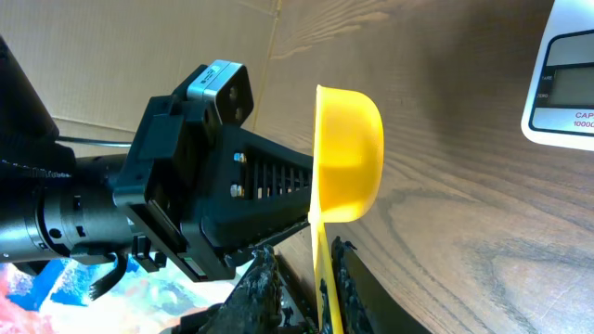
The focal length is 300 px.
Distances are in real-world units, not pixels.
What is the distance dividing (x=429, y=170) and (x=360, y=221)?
0.356 ft

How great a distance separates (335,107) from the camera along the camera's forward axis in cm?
13.1

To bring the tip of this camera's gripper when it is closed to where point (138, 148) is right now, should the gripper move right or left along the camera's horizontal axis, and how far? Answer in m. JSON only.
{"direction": "left", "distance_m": 0.067}

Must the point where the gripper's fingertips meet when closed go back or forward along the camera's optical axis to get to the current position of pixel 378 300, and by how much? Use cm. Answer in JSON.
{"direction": "back", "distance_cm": 3.3}

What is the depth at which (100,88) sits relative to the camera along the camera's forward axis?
28.14 inches

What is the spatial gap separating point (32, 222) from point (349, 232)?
0.296 meters

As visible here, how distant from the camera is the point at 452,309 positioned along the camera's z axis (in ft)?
0.748

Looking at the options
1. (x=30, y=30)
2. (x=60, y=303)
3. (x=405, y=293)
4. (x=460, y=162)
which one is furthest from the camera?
(x=60, y=303)

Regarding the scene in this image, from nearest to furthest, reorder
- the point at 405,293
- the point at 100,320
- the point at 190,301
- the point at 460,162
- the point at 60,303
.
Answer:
the point at 460,162
the point at 405,293
the point at 60,303
the point at 100,320
the point at 190,301

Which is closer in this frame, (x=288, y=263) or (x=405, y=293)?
(x=405, y=293)

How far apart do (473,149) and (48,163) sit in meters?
0.279

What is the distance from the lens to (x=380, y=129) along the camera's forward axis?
13.4cm

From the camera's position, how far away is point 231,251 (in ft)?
0.509

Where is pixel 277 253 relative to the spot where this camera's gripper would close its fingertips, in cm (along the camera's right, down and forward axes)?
(-2.9, 12.6, 45.4)

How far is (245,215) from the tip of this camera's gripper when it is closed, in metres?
0.052

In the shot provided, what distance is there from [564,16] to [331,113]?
16.0cm

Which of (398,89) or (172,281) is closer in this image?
(398,89)

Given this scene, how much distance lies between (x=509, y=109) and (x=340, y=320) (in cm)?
21.5

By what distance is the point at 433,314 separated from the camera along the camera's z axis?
9.53 inches

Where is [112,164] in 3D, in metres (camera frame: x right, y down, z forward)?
(-0.094, 0.000, 0.155)

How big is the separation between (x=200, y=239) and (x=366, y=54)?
340 millimetres

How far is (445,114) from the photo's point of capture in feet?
0.864

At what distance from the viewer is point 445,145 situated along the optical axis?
0.258m

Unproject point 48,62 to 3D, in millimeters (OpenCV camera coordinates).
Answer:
(-552, -232, 671)

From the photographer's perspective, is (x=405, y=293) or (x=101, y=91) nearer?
(x=405, y=293)

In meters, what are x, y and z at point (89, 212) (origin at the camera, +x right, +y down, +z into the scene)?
(-0.100, 0.023, 0.147)

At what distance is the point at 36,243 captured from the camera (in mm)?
152
